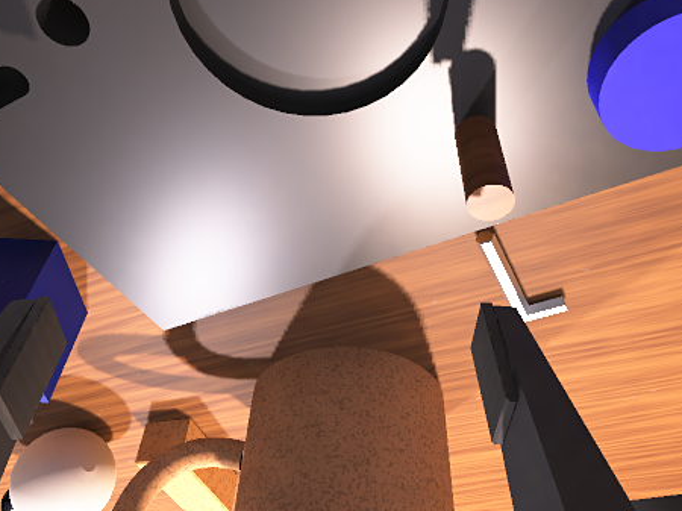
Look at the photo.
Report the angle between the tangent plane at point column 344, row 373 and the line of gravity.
0 degrees.
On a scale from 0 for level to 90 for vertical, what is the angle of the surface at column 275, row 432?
90 degrees.
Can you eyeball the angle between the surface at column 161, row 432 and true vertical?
0 degrees.
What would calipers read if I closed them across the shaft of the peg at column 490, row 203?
0.009 m.
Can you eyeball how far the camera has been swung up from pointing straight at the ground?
46 degrees.
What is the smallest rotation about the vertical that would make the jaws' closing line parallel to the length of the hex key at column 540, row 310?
61 degrees.
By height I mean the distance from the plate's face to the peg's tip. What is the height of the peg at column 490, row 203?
0.022 m.
